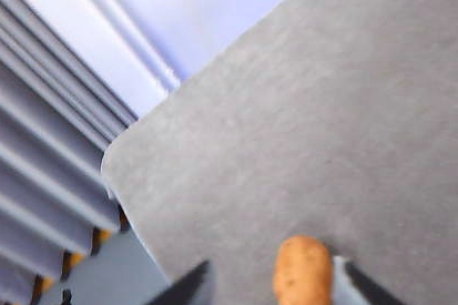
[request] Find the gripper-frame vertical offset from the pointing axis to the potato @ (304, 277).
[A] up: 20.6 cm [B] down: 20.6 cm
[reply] [B]
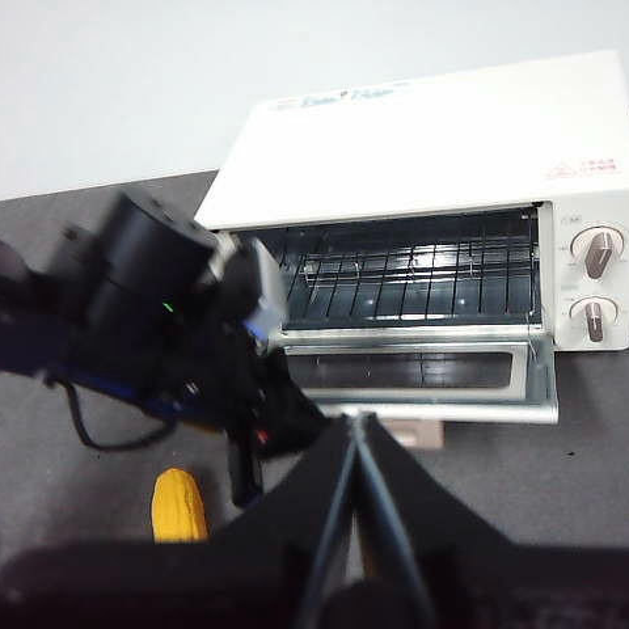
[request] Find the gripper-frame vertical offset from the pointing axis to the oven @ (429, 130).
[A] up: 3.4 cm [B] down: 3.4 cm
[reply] [A]
